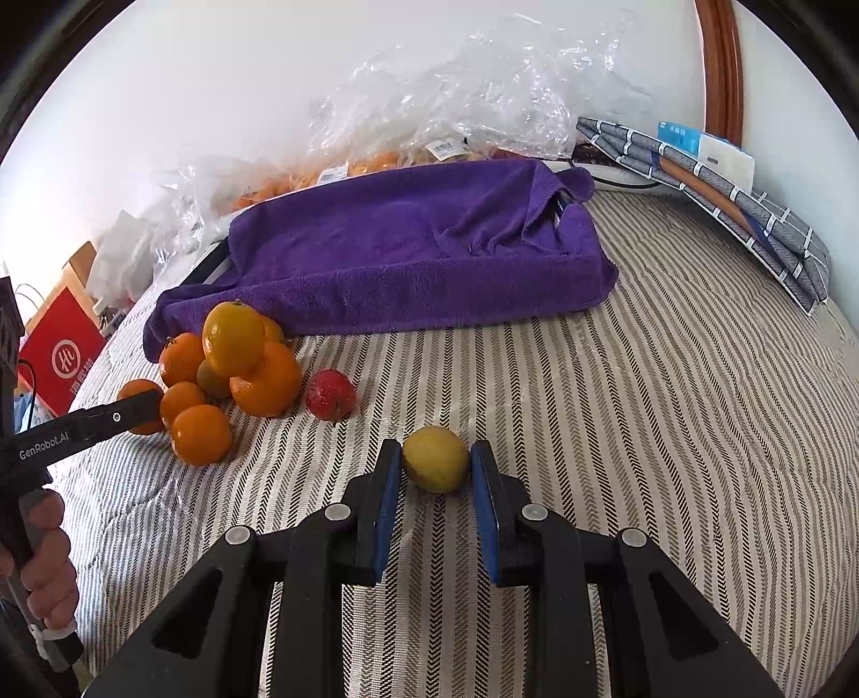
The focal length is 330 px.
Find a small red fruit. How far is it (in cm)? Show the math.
Location: (329, 396)
Endpoints: (312, 376), (347, 414)
Span in pixels = sqrt((347 - 312)^2 + (414 - 376)^2) = 52 px
True span: about 2.4 cm
Distance = focal length * true span / span in pixels = 330 * 2.4 / 52 = 15.2 cm
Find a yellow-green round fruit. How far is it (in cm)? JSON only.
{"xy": [434, 451], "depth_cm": 11.1}
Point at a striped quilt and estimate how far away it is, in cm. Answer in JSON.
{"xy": [675, 411], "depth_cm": 12.5}
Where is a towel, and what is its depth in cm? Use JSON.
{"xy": [493, 241], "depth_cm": 21.9}
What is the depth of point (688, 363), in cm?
13.9
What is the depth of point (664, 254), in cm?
20.6
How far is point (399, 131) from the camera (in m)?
0.375
